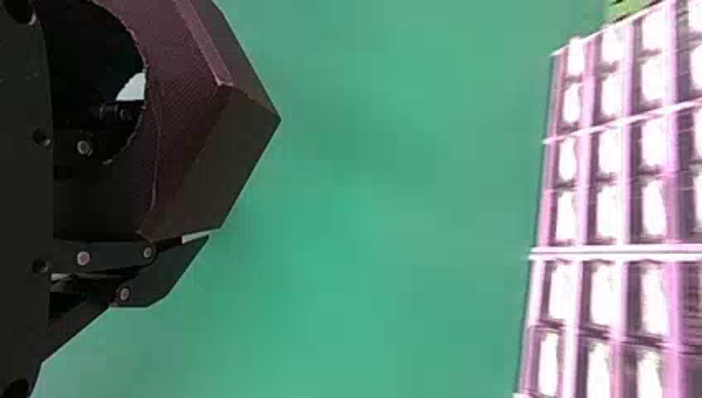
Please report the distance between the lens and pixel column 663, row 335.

Roughly 31 cm from the viewpoint.

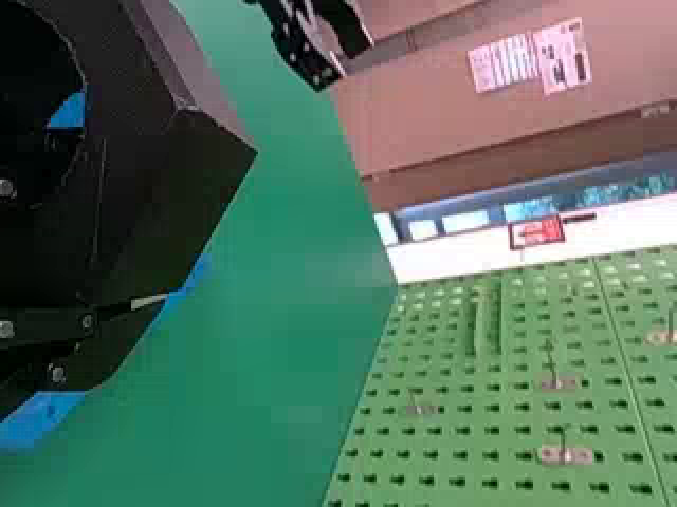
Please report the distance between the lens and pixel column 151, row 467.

Roughly 49 cm from the viewpoint.

